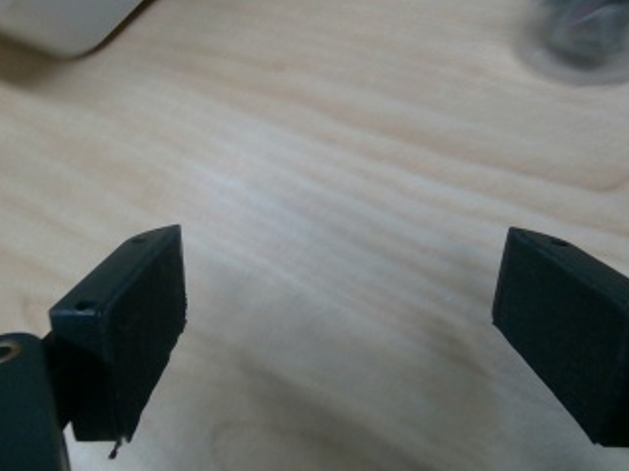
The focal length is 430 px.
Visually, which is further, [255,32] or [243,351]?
[255,32]

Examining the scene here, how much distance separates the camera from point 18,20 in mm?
161

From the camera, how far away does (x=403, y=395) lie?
110mm

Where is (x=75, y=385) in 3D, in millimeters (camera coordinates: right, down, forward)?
(-37, 23, 65)

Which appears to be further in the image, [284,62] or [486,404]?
[284,62]

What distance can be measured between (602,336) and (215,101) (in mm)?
152

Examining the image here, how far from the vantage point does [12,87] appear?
0.620 ft

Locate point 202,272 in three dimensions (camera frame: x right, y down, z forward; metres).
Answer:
(-0.035, 0.012, 0.132)

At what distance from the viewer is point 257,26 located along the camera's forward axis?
0.20m

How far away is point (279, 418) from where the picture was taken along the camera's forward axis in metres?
0.11

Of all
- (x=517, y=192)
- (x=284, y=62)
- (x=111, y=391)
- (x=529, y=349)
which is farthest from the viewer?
(x=284, y=62)

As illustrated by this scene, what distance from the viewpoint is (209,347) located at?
120 mm

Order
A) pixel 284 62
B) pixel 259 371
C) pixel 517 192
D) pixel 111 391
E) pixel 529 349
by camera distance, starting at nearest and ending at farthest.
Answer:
1. pixel 111 391
2. pixel 529 349
3. pixel 259 371
4. pixel 517 192
5. pixel 284 62

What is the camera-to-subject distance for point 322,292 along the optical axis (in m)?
0.13

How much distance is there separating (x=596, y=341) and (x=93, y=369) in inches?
3.14

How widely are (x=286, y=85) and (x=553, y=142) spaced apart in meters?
0.10

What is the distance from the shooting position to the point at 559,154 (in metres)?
0.15

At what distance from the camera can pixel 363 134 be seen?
0.16 m

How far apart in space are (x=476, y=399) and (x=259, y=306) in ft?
0.20

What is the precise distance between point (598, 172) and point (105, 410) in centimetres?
15.3

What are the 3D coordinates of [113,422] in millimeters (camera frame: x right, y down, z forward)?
(-32, 30, 67)

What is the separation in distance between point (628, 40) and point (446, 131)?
0.255ft

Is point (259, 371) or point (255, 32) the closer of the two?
point (259, 371)
